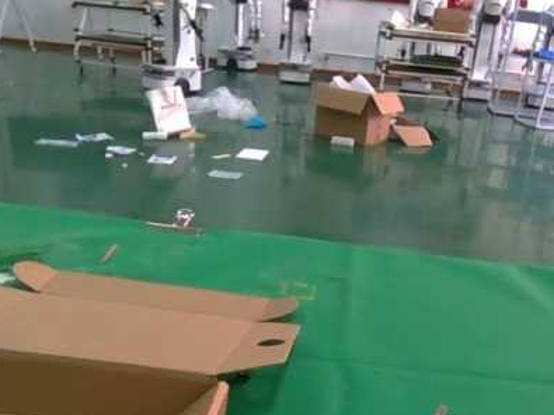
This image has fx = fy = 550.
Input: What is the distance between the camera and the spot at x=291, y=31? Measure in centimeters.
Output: I'd say 631 centimeters.
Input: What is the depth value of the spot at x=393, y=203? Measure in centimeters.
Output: 316 centimeters, roughly.
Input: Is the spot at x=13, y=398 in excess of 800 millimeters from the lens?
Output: No
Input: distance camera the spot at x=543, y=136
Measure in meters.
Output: Close to 4.89 meters.
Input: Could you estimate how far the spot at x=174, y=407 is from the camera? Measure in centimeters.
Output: The depth is 39 centimeters.
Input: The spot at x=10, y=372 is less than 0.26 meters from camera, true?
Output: No
